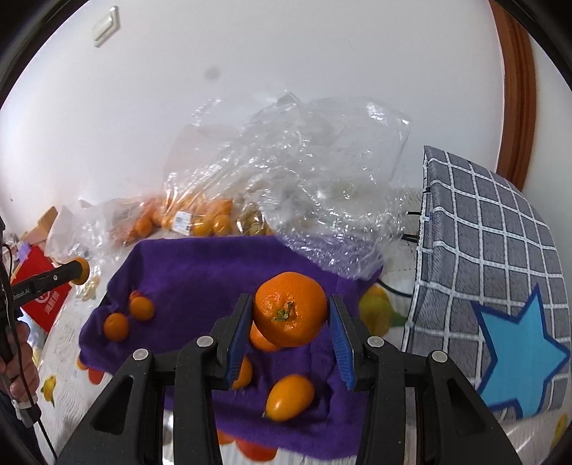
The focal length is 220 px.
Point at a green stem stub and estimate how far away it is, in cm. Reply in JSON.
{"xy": [282, 313], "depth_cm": 10.3}
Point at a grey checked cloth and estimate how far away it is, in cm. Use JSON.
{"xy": [479, 230], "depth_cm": 18.4}
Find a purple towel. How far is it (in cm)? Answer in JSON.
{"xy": [193, 280], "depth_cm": 27.4}
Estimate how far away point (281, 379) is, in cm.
15.1
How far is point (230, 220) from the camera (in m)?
0.338
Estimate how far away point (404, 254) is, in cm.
24.6
